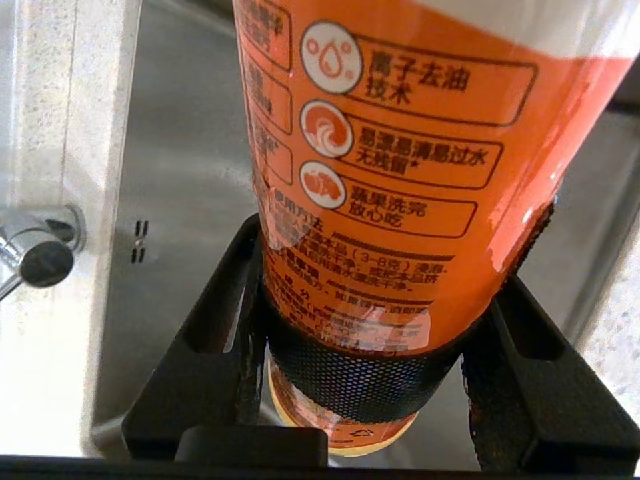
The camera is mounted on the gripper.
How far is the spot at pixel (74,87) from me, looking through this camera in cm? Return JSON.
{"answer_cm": 42.4}
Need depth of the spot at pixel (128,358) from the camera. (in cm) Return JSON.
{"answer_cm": 49.6}
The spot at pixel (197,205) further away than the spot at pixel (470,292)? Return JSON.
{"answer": true}
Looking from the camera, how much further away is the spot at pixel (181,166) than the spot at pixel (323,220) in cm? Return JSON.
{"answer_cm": 39.1}
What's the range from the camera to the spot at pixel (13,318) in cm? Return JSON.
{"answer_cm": 48.4}
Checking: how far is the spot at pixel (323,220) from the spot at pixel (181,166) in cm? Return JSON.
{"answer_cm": 42.4}
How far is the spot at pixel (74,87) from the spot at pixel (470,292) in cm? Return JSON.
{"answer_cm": 47.3}
